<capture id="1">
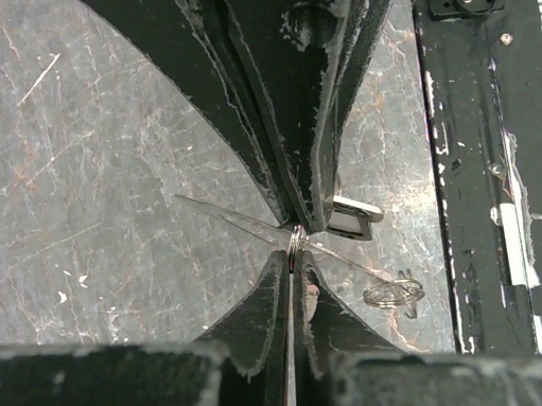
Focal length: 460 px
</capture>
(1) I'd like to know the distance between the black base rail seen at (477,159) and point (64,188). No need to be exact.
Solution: 39 cm
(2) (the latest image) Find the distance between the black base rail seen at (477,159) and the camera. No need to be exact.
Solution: 40 cm
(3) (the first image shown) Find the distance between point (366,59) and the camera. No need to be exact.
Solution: 12 cm
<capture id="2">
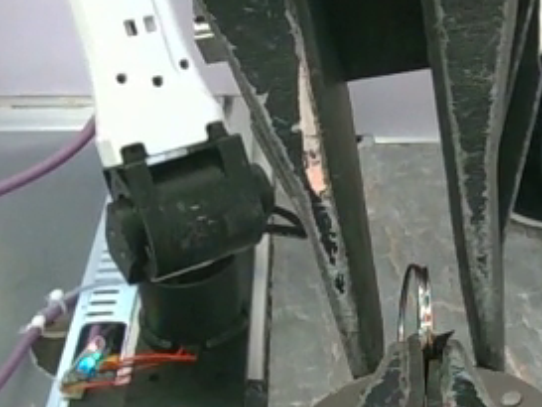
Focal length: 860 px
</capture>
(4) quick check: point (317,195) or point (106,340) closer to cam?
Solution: Point (317,195)
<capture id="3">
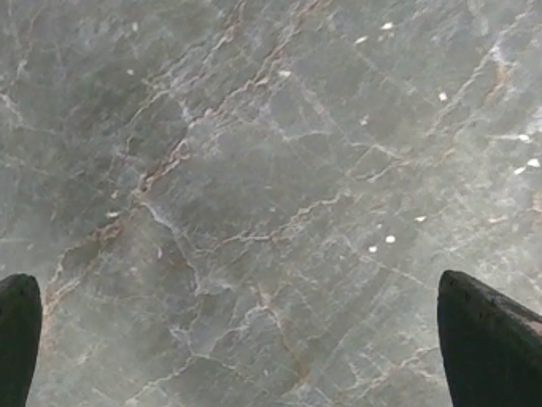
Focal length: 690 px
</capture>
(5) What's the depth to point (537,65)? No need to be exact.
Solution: 26 cm
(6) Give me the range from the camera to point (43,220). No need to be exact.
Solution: 24 cm
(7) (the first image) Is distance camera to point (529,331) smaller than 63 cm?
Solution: Yes
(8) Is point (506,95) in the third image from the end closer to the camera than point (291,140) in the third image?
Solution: No
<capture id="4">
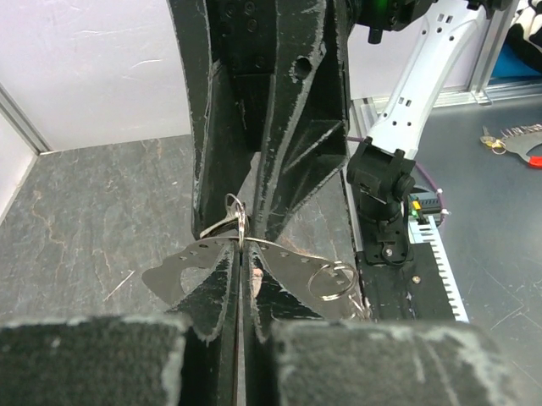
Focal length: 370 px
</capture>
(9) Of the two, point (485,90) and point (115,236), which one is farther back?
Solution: Point (485,90)
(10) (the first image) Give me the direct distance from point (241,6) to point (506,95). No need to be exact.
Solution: 41 cm
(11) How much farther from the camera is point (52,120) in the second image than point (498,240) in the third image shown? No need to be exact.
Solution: 55 cm
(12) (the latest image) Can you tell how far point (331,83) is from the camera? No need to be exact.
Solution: 17 cm
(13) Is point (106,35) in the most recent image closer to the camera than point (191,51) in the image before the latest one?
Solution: No
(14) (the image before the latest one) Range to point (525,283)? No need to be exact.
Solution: 27 cm
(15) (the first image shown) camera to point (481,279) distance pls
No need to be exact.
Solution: 37 cm
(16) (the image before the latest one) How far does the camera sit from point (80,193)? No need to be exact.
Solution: 24 cm
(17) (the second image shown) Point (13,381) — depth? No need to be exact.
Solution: 56 cm
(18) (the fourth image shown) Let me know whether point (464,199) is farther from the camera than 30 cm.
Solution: Yes
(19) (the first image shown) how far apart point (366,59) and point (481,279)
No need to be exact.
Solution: 31 cm
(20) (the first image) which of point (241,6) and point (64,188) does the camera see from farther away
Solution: Point (64,188)
